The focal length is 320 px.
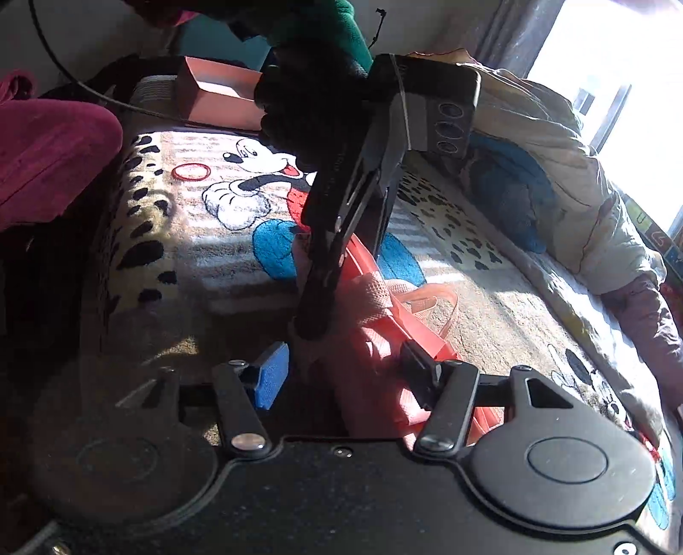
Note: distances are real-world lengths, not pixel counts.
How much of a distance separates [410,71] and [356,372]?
19.3 centimetres

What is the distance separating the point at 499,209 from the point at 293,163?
0.444m

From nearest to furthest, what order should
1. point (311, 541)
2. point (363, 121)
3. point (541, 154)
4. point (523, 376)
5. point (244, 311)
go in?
point (311, 541)
point (523, 376)
point (363, 121)
point (244, 311)
point (541, 154)

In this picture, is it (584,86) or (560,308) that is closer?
(560,308)

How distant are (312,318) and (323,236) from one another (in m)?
0.052

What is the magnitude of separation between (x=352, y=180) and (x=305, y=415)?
14.2 centimetres

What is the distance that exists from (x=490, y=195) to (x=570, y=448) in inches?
27.12

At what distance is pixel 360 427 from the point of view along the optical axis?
0.159 m

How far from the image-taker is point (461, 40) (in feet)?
5.728

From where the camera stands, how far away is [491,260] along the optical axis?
1.681ft

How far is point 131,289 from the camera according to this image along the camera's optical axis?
0.638 ft

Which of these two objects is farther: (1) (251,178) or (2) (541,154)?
(2) (541,154)

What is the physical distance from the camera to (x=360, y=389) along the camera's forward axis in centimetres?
16.5

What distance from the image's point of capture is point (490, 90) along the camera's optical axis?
0.618 meters

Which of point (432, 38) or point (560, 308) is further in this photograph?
point (432, 38)

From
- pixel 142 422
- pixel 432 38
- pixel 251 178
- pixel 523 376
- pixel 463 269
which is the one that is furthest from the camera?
pixel 432 38

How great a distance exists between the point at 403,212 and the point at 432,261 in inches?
4.70

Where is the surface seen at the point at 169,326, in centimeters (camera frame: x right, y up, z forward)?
(-11.6, -3.4, 18.9)

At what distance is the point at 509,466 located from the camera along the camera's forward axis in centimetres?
4.4

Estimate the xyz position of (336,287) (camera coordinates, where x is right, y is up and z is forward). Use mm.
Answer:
(-4, -7, 195)

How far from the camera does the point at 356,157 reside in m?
0.165

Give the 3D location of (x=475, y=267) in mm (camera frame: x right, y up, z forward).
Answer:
(203, 13, 459)

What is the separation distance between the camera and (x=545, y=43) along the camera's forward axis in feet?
4.443
